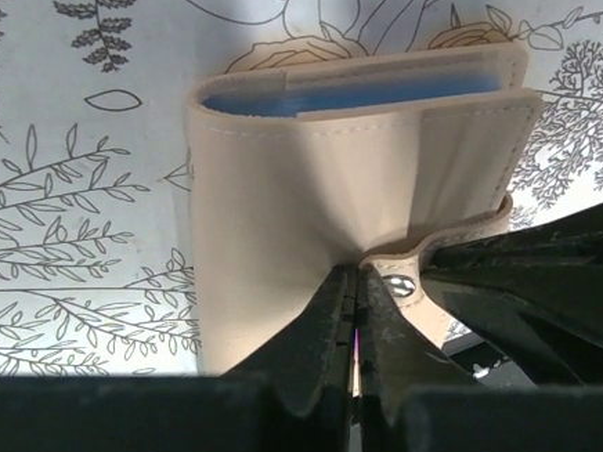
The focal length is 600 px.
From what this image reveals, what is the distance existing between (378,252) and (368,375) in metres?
0.064

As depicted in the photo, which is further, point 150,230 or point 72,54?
point 150,230

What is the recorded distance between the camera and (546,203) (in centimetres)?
17.9

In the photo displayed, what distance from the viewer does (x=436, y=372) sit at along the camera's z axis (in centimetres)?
8.2

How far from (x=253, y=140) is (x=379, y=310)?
0.039 meters

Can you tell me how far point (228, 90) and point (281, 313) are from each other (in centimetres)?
5.7

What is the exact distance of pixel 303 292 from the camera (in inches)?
5.68

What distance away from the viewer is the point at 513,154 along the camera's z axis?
0.136 m

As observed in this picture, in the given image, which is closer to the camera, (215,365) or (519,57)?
(519,57)

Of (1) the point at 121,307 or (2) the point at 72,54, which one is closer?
(2) the point at 72,54

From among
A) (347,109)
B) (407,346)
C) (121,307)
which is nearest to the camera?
(407,346)

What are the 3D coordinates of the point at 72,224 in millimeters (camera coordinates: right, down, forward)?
(-46, 0, 127)

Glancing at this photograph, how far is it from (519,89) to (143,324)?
0.107 m

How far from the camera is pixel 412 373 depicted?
3.17 inches

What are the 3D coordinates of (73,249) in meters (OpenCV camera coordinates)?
(-0.048, 0.005, 0.131)

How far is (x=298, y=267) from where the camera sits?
0.454 feet

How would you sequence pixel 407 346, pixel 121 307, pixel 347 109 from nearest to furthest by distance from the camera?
pixel 407 346
pixel 347 109
pixel 121 307

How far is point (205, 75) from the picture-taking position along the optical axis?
113 mm

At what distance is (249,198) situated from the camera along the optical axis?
0.121 meters

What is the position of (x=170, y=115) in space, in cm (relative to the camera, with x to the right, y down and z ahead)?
(-2.5, -2.1, 11.6)

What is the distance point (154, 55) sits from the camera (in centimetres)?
10.7

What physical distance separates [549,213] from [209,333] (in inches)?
4.36
